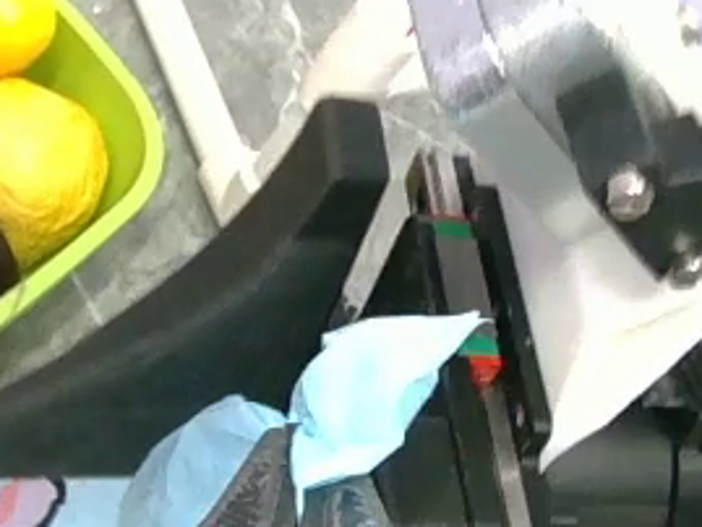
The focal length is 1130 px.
how far away is the surface at (x=61, y=90) from the camera in this shot
Use meters. Return JSON. -> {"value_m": 0.551}
how far away is the surface at (x=486, y=512) from the camera in this shot
Use meters. Return JSON. -> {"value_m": 0.166}
how far away is the surface at (x=369, y=152) from the camera in this shot
Use meters. Return JSON. -> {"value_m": 0.190}
how far away is the surface at (x=455, y=204) from the camera in this shot
Use meters. Return JSON. -> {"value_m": 0.201}
how far away is the surface at (x=139, y=259) from the camera in this shot
Use meters. Return JSON. -> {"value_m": 0.582}
